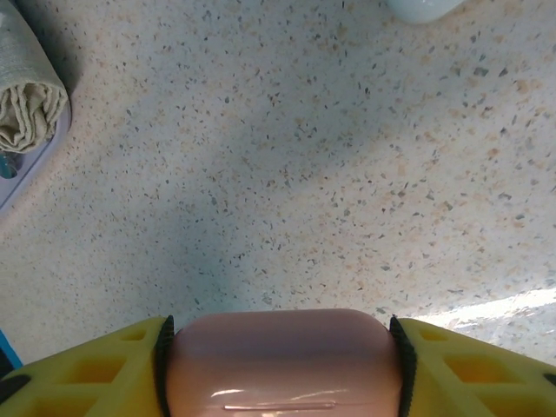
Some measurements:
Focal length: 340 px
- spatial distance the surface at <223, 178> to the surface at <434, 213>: 0.119 metres.
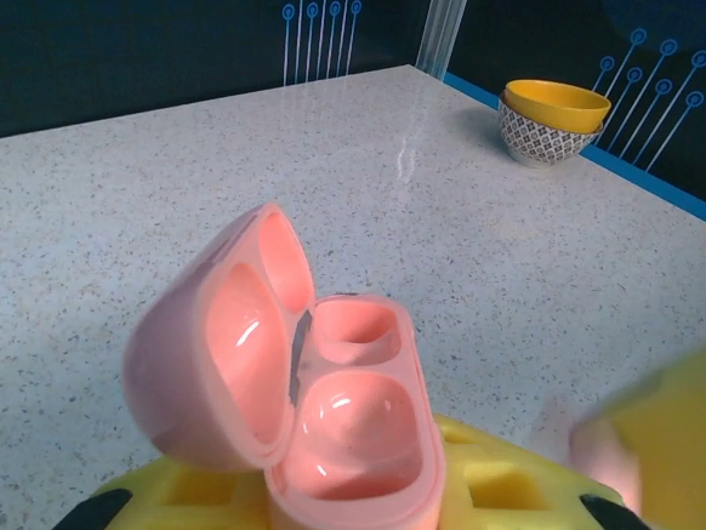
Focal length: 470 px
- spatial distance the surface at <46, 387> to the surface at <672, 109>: 0.683 metres.
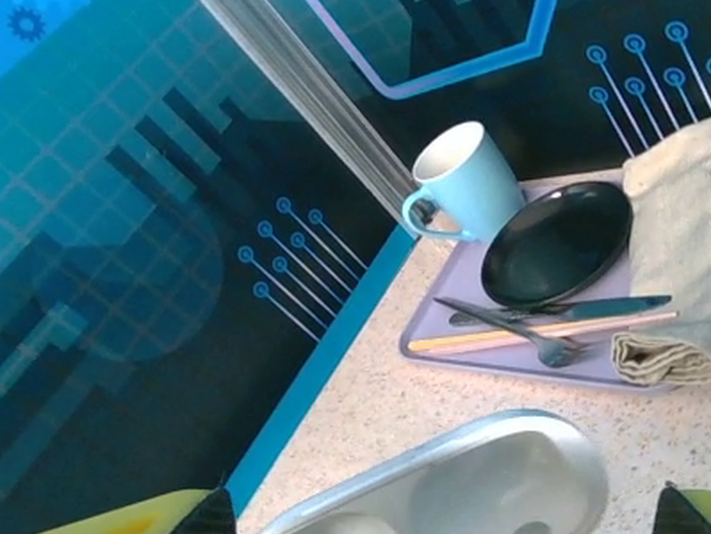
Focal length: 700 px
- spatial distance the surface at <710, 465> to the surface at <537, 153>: 0.398 metres.
